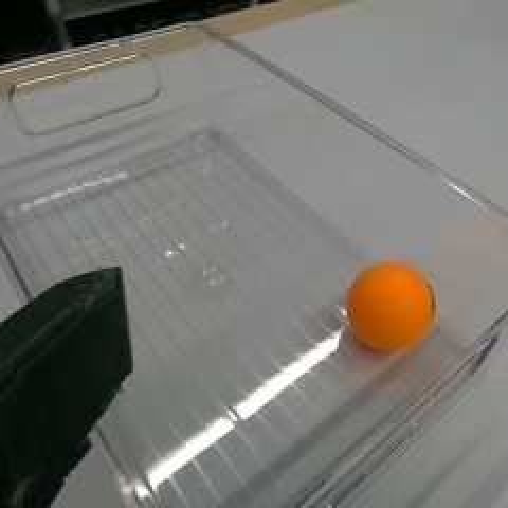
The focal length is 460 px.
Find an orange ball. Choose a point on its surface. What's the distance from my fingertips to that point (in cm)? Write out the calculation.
Where the fingertips would meet: pixel (352, 284), depth: about 11.4 cm
Orange ball: pixel (390, 293), depth: about 20.0 cm
Ahead = object depth - fingertip depth = 20.0 - 11.4 = 8.6 cm
Right of the fingertips: about 2.4 cm
Down from the fingertips: about 0.9 cm
Distance = sqrt(ahead^2 + right^2 + down^2) = sqrt(8.6^2 + 2.4^2 + 0.9^2) = 9.0 cm
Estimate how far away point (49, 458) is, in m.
0.063
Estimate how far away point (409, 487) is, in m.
0.189
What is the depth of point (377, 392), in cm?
21.5
